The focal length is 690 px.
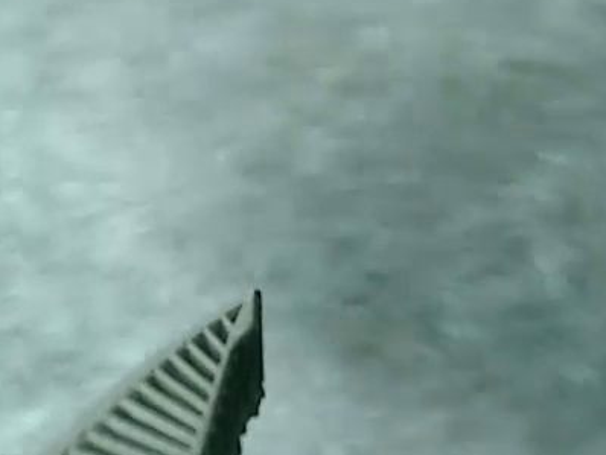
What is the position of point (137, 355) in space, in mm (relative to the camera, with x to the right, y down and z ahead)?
(-32, 25, 138)

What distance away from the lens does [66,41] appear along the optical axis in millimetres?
135

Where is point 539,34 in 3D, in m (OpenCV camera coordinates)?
(0.042, -0.034, 0.118)

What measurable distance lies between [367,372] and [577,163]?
0.177ft

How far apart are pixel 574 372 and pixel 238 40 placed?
0.283 ft

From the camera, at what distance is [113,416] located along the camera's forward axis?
3.61 inches

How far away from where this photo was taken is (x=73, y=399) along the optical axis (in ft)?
0.464

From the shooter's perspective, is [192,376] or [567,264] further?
[567,264]

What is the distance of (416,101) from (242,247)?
0.043m

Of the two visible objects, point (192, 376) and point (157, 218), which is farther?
point (157, 218)

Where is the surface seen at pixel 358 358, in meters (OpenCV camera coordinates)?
(0.010, 0.025, 0.130)

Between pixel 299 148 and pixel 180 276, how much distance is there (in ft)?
0.112

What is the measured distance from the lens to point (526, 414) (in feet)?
0.408

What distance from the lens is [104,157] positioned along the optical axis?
0.446 ft

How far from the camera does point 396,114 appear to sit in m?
0.124

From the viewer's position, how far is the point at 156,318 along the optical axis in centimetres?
13.7

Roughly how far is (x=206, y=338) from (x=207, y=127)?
4.4 cm

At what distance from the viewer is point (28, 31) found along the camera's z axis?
137 mm

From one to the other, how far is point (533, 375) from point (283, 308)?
0.047 meters

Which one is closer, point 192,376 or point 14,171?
point 192,376

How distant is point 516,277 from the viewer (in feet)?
0.402
